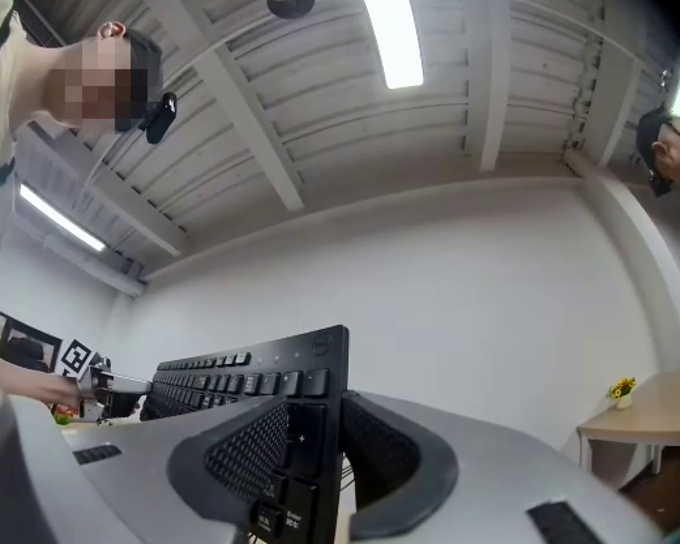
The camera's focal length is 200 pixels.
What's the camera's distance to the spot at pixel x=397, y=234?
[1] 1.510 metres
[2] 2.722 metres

[1] 1.510 metres

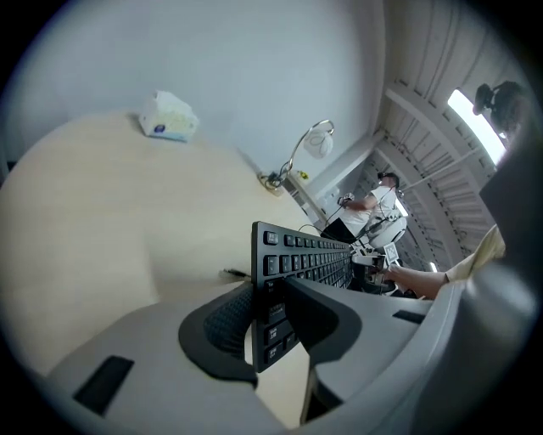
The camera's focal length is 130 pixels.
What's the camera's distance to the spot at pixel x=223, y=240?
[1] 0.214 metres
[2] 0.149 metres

[1] 0.214 metres

